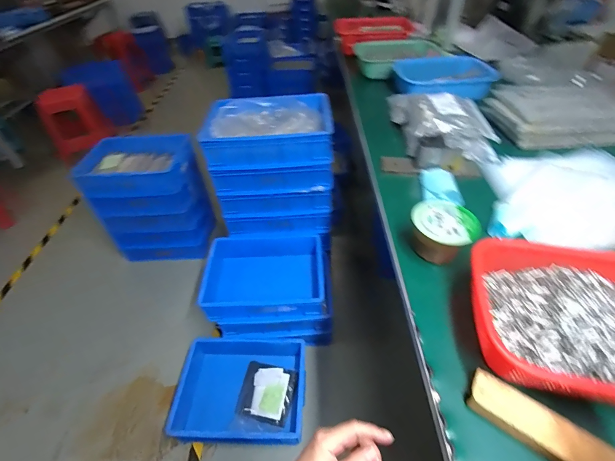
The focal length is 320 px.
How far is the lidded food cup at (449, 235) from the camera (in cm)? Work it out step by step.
Edges: (412, 229), (482, 229)
Actual span: about 12.0 cm
Span in pixels = 482 - 412 = 70 px
Distance from the camera = focal length * actual span / span in pixels = 320 * 12.0 / 70 = 54.9 cm
